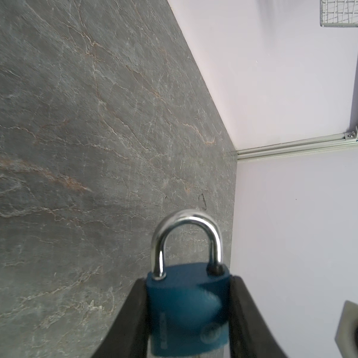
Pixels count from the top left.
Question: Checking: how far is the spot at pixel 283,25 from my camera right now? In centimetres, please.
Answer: 43.7 centimetres.

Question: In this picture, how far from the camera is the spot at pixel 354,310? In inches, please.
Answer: It's about 4.7 inches away.

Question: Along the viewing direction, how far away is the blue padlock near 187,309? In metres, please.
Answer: Roughly 0.077 metres from the viewpoint.

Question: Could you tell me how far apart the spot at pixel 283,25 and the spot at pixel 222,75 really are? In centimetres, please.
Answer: About 16.9 centimetres, straight-line.

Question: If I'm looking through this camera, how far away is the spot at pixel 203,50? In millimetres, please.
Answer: The depth is 506 millimetres.

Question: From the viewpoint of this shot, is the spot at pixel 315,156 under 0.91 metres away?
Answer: yes

